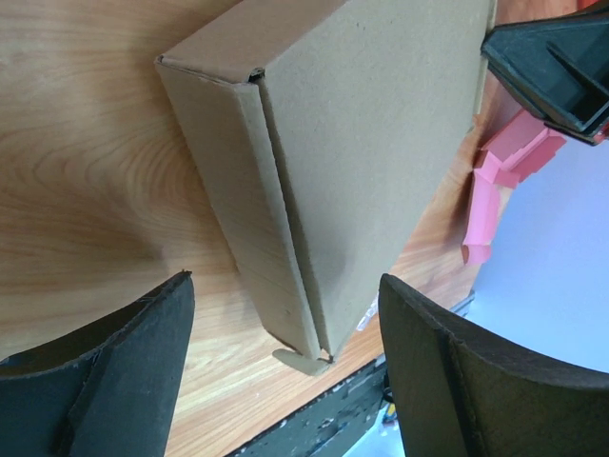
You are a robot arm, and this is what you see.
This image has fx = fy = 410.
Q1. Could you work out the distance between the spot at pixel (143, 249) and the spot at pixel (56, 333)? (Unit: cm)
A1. 3.7 centimeters

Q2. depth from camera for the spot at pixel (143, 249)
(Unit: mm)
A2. 140 millimeters

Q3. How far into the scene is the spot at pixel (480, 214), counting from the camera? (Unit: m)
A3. 0.487 meters

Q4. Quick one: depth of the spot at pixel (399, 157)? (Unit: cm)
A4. 18.3 centimeters

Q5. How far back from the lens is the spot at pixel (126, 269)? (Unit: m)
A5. 0.137 meters

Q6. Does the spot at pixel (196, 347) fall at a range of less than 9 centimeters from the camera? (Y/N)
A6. N

